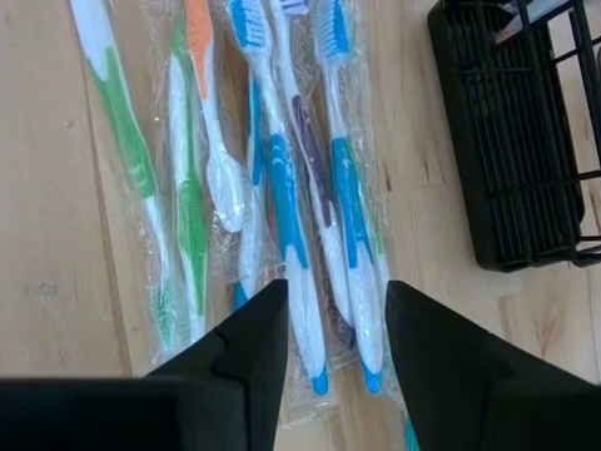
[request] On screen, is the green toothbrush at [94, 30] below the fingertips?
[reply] no
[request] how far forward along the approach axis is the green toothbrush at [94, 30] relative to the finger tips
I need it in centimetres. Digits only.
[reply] 8.5
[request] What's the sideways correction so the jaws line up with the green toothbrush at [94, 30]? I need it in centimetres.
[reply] left: 9.4
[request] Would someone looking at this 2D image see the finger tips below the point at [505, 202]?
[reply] yes
